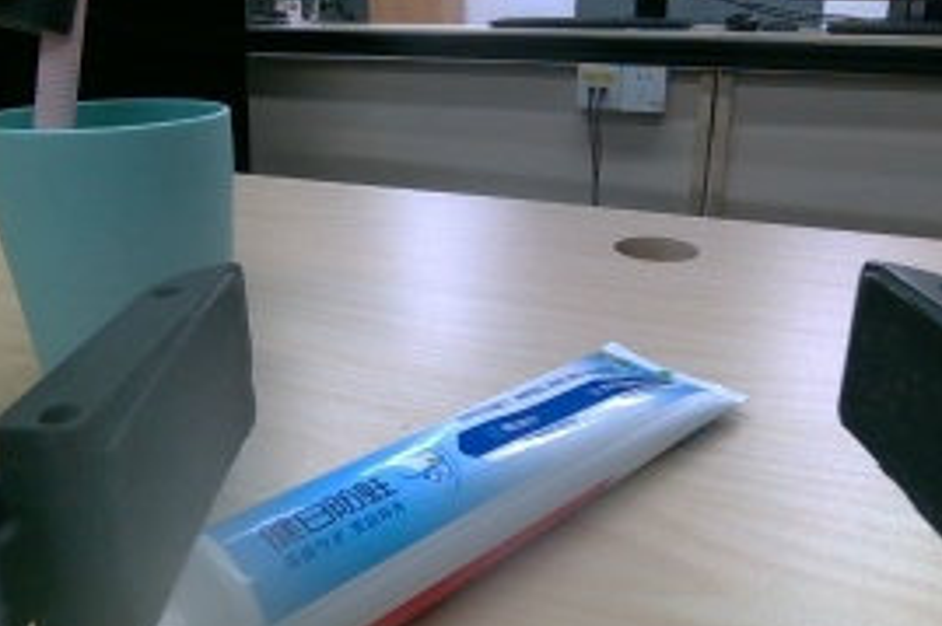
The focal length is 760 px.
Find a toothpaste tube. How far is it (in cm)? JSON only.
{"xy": [316, 571], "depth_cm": 15.0}
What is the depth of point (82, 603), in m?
0.065
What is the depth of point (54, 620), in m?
0.065
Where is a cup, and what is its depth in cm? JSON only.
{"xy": [103, 190], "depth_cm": 24.0}
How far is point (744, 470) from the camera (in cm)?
23.6
